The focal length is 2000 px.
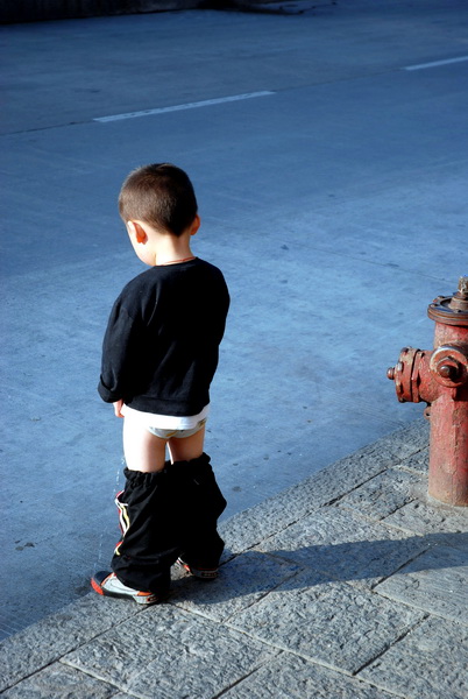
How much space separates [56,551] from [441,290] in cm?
542

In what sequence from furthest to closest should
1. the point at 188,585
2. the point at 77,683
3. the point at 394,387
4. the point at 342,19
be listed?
the point at 342,19, the point at 394,387, the point at 188,585, the point at 77,683

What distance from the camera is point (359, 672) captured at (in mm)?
5074

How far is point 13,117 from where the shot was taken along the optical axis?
20562mm

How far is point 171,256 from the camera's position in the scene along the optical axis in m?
5.48

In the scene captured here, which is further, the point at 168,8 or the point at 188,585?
the point at 168,8

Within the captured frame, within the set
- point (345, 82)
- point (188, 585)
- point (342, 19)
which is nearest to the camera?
point (188, 585)

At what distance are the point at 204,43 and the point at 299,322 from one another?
70.8 feet

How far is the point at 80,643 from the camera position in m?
5.33

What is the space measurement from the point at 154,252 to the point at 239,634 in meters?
1.07

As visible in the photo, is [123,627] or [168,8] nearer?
[123,627]

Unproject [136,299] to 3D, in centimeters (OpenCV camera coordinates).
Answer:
(-26, -13, 536)

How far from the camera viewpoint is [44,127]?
19625 mm

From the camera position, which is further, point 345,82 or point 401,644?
point 345,82

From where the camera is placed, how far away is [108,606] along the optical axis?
226 inches

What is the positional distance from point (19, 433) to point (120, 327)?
292 cm

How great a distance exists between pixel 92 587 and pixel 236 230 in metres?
7.63

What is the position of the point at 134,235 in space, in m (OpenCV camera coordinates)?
(-0.27, -0.31, 5.50)

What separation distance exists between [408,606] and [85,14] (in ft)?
107

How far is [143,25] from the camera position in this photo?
1414 inches

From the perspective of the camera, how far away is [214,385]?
9273 millimetres

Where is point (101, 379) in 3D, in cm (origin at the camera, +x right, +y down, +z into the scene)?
(-37, 8, 567)

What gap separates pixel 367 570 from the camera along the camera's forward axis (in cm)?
604
